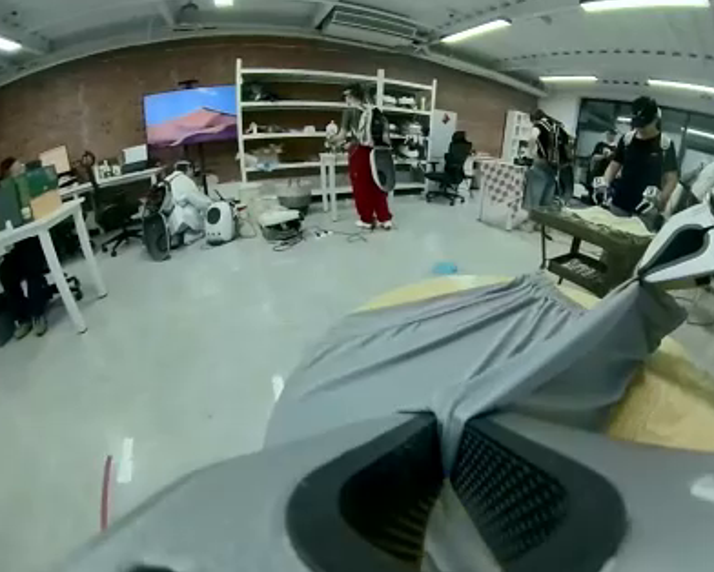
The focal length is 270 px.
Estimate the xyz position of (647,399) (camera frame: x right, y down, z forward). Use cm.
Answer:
(36.1, 16.1, 21.3)

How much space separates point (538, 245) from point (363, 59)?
414.4 centimetres

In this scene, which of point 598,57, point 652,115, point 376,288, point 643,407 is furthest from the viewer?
point 598,57

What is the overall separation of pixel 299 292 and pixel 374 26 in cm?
400.3

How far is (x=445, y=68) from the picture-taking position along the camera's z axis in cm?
424.3

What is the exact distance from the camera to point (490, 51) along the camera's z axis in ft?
12.55

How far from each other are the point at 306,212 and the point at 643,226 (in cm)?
365.2

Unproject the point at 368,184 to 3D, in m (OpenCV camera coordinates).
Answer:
(0.094, -1.061, 2.806)

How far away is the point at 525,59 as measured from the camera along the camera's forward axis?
12.139ft

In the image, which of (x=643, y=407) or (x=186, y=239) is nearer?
(x=643, y=407)

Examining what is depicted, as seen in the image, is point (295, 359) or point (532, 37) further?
point (532, 37)

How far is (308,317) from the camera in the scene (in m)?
1.71

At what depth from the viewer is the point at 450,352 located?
13.05 inches

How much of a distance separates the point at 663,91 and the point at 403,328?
7120 millimetres

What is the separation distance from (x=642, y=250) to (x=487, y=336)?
1.28 m

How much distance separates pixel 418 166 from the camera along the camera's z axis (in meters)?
4.66

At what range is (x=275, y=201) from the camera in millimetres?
3679

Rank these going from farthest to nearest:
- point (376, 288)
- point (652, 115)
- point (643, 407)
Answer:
point (376, 288)
point (652, 115)
point (643, 407)

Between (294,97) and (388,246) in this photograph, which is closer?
(388,246)

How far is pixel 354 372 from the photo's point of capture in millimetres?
320

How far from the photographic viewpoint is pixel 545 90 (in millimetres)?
4613

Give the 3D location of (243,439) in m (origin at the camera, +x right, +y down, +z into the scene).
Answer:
(-0.472, 0.596, 1.032)

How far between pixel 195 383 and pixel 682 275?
5.456 ft
